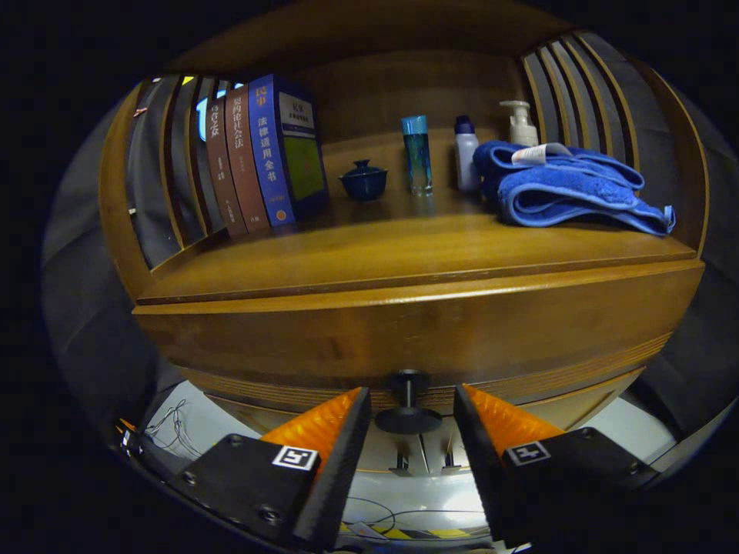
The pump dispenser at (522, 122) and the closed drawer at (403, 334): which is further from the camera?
The pump dispenser.
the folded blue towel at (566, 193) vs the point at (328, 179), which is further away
The point at (328, 179).
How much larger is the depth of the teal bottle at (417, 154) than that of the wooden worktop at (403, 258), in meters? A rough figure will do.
0.17 m.
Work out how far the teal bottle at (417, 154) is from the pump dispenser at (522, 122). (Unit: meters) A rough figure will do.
0.18 m.
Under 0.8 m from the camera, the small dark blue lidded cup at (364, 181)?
Yes.
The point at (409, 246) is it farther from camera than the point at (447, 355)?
Yes.
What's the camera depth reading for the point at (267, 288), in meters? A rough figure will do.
0.14 m.
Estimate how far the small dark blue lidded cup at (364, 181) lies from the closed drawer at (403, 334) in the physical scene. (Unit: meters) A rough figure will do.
0.27 m.
